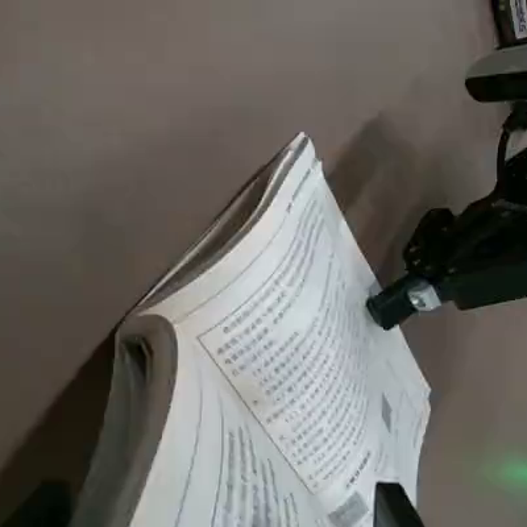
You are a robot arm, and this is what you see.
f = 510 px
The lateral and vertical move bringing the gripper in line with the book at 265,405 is 1.2 centimetres right and 0.1 centimetres up.
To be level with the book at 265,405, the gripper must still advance 8.7 centimetres.
